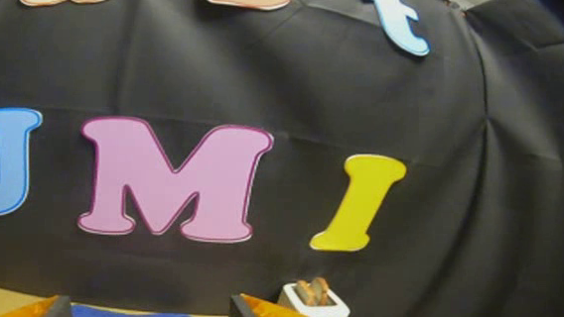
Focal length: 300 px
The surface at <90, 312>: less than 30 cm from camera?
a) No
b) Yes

a

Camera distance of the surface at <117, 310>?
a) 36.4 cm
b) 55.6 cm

b

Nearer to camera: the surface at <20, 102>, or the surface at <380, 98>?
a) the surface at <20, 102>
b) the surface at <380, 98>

a

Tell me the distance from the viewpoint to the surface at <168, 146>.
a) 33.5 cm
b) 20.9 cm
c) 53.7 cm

c

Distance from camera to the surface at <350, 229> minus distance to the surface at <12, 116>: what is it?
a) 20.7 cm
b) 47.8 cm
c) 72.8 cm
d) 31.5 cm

d

